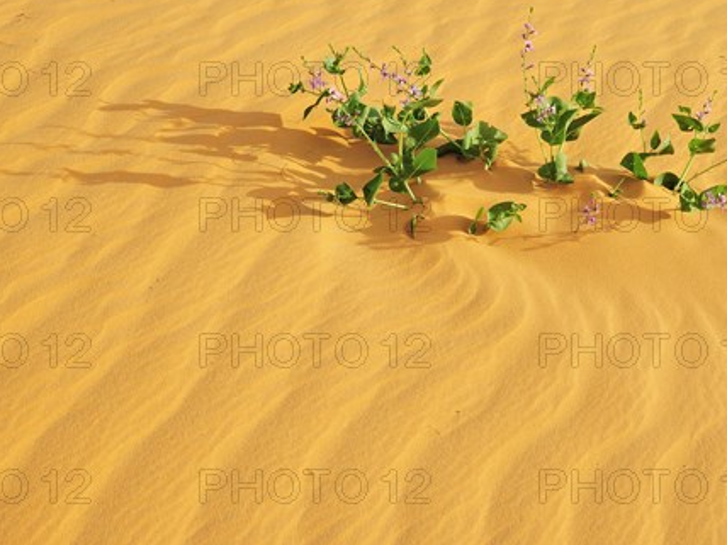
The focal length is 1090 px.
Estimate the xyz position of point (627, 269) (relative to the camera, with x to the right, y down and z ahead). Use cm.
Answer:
(92, -1, 377)

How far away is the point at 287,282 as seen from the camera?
11.8ft

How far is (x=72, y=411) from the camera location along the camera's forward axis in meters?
3.12

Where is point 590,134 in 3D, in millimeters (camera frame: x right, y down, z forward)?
(967, -587, 4636)

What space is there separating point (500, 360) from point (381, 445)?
0.51 m

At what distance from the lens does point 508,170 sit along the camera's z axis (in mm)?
4280

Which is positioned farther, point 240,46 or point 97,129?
point 240,46

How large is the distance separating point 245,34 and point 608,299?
2476mm

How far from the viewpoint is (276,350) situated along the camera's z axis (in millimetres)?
3347

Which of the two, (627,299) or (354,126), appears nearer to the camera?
(627,299)

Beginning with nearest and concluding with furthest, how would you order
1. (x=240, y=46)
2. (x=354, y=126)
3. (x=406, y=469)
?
(x=406, y=469), (x=354, y=126), (x=240, y=46)

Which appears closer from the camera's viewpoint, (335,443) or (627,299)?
(335,443)

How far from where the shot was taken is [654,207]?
13.4 ft

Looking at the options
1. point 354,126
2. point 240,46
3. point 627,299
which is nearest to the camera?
point 627,299

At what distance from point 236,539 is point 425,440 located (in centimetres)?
60

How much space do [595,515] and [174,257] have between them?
1.63 m

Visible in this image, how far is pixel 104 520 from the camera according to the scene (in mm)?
2849

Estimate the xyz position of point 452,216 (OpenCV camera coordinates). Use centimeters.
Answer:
(32, -20, 395)

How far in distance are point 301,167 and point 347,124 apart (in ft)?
0.84

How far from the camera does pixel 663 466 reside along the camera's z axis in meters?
3.05

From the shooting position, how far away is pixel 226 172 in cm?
414

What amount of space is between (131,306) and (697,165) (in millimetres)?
2375

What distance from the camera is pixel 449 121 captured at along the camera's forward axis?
4602 mm
